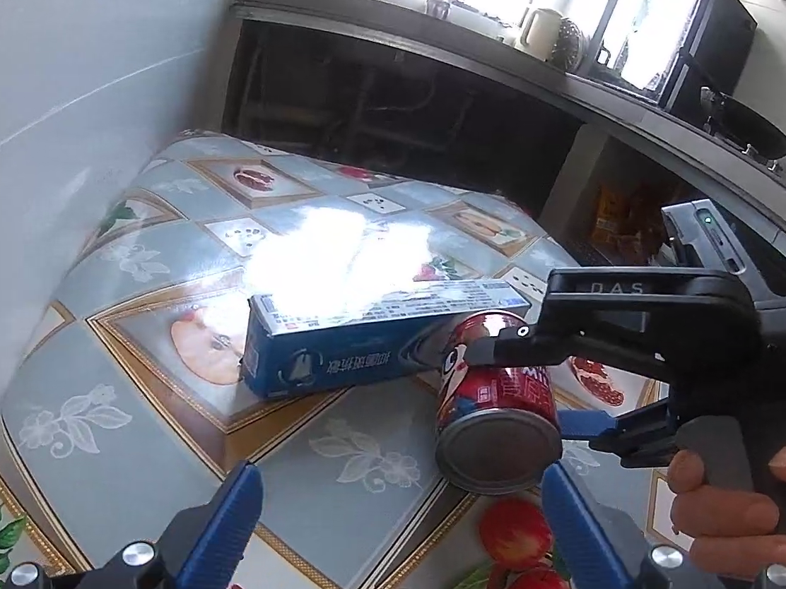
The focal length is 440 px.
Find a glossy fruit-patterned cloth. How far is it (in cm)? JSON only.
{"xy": [150, 420], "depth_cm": 18.7}
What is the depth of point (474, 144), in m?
1.417
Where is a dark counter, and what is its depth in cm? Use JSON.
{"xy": [606, 95], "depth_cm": 88.2}
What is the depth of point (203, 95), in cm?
77.5
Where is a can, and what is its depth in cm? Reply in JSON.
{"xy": [496, 409], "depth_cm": 19.1}
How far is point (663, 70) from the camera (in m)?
0.936
